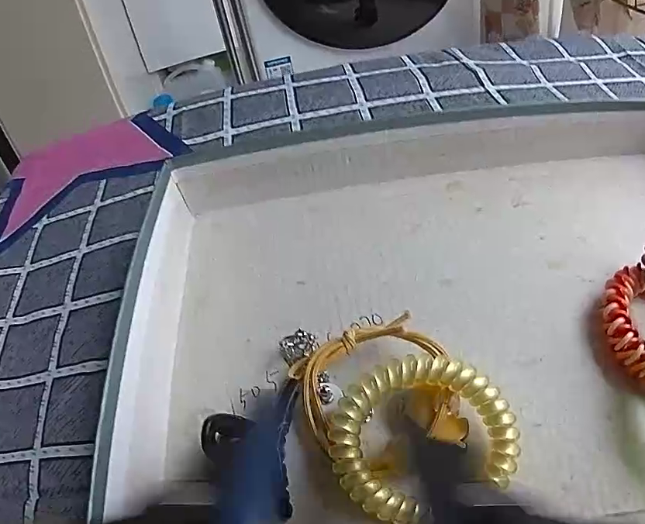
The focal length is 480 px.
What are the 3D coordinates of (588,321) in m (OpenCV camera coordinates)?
(0.100, 0.022, 0.160)

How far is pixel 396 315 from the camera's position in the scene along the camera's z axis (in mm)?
177

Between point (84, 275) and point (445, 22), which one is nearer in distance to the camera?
point (84, 275)

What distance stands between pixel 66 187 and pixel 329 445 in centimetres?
25.8

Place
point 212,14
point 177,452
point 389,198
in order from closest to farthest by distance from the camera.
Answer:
point 177,452 < point 389,198 < point 212,14

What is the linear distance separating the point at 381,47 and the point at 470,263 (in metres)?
1.070

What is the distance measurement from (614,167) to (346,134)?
0.142 meters

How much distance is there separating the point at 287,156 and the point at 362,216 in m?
0.045

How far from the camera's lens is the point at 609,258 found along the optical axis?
0.178 meters

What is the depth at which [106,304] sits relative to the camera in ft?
0.691

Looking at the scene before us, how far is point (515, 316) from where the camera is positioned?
6.58 inches

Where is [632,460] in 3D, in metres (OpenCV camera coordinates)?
(0.100, 0.064, 0.121)

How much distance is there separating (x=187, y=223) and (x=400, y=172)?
0.106 metres

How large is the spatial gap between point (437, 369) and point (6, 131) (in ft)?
3.251

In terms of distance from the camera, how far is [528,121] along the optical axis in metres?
0.209

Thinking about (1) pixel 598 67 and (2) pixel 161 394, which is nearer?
(2) pixel 161 394

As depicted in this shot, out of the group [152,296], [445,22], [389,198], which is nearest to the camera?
[152,296]

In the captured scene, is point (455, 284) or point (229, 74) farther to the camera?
point (229, 74)

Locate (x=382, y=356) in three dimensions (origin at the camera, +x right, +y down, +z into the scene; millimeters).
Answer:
(21, 33, 165)

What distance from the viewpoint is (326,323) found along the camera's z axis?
17.9 centimetres

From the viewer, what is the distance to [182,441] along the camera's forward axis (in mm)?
156

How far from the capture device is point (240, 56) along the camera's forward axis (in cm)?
108.5

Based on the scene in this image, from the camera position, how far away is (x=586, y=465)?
0.125m
